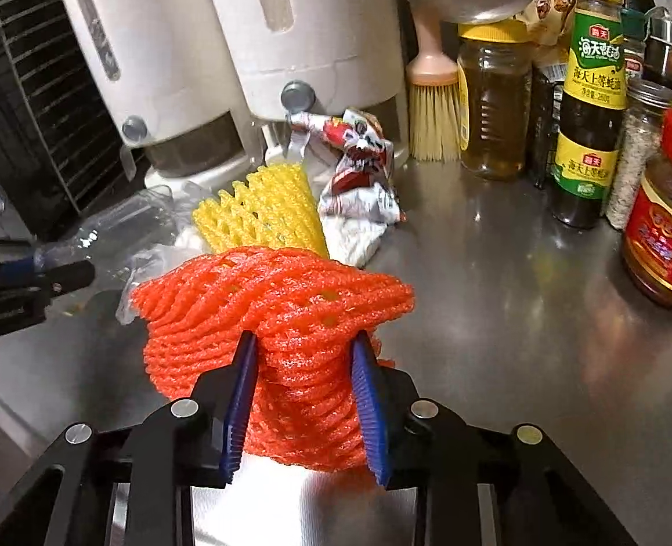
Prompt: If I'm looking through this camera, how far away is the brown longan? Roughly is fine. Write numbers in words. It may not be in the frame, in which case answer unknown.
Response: unknown

Prompt: Where in the image can you see the brush? It may not be in the frame, in which case answer unknown.
Response: (x=435, y=106)

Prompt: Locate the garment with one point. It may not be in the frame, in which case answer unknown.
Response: unknown

Prompt: Point to a red-white snack wrapper. It may not be in the frame, in which case answer unknown.
Response: (x=360, y=176)

